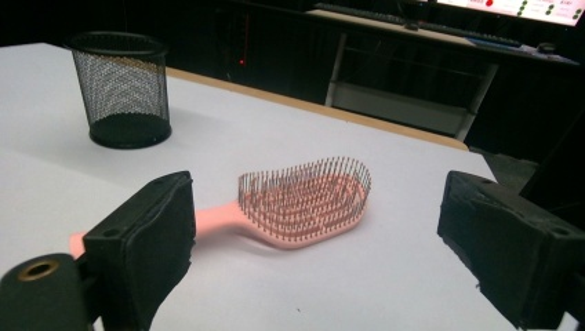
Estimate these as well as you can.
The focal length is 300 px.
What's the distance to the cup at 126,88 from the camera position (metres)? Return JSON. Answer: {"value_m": 0.279}
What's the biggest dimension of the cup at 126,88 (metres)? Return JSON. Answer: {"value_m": 0.123}
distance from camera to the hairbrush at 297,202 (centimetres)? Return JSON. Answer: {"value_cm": 26.0}
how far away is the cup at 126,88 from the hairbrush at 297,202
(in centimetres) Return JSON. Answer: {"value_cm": 19.1}
